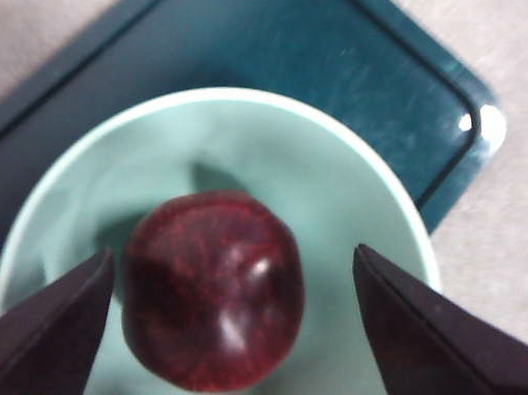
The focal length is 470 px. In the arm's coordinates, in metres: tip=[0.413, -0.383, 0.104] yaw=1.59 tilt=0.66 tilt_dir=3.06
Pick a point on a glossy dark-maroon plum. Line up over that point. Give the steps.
Glossy dark-maroon plum: at (212, 287)
Where the gripper would land: (237, 262)
Error right in the picture ≈ -0.007 m
Error up in the picture ≈ -0.007 m
Picture right, in the arm's axes = (cos(yaw), sin(yaw)) = (cos(1.59), sin(1.59)) = (-0.019, 1.000)
Picture up, in the arm's axes = (-sin(yaw), cos(yaw)) = (-1.000, -0.019)
Move = error right × picture right + error up × picture up = -0.007 × (-0.019, 1.000) + (-0.007) × (-1.000, -0.019) = (0.007, -0.007) m
Target = tip + move = (0.413, -0.383) + (0.007, -0.007) = (0.420, -0.390) m
Length of the move = √(0.007² + (-0.007)²) = 0.010 m
Lined up before the move (within 0.02 m)? 0.010 < 0.02, so yes
